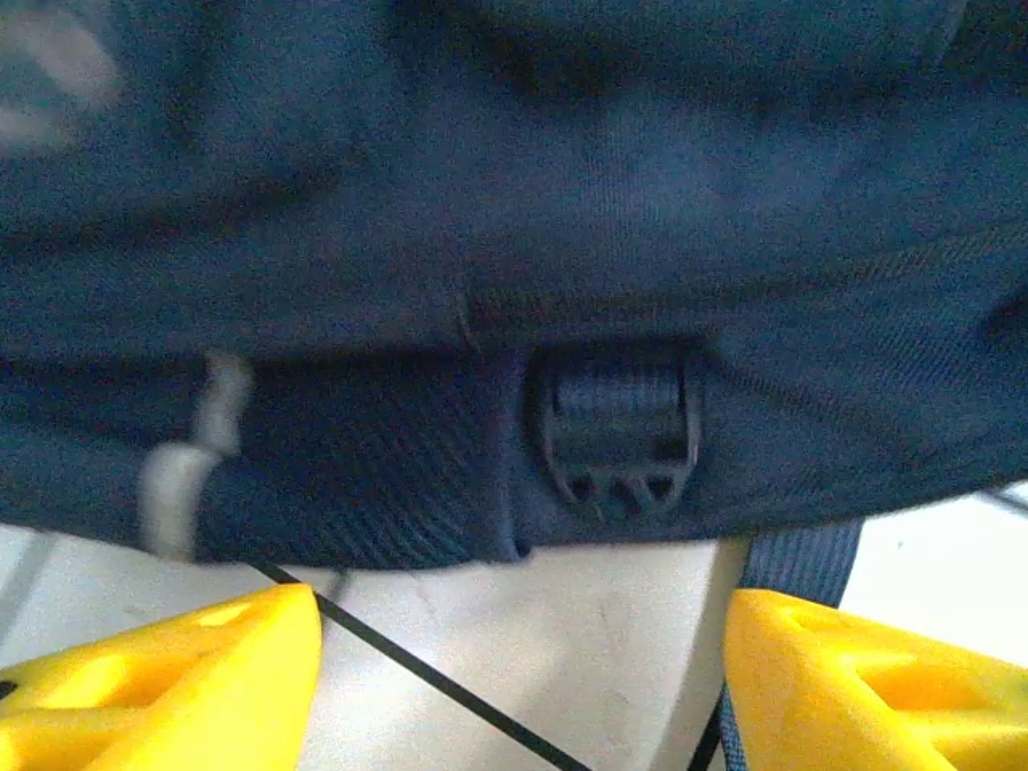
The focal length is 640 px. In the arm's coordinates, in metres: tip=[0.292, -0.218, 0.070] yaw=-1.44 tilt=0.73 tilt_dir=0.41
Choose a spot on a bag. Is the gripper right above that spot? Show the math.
Bag: at (387, 285)
Going straight down, the gripper lands at: (583, 588)
Offset right in the image ≈ -0.026 m
Offset up in the image ≈ 0.058 m
Image right, in the arm's axes = (cos(yaw), sin(yaw)) = (cos(-1.44), sin(-1.44)) = (0.130, -0.991)
Image up, in the arm's axes = (-sin(yaw), cos(yaw)) = (0.991, 0.130)
Move = offset right × image right + offset up × image up = -0.026 × (0.130, -0.991) + 0.058 × (0.991, 0.130) = (0.054, 0.033) m
Target = tip + move = (0.292, -0.218) + (0.054, 0.033) = (0.346, -0.185) m
Distance to move = √(0.054² + 0.033²) = 0.063 m
Lined up (within 0.02 m)? 0.063 ≥ 0.02, so no
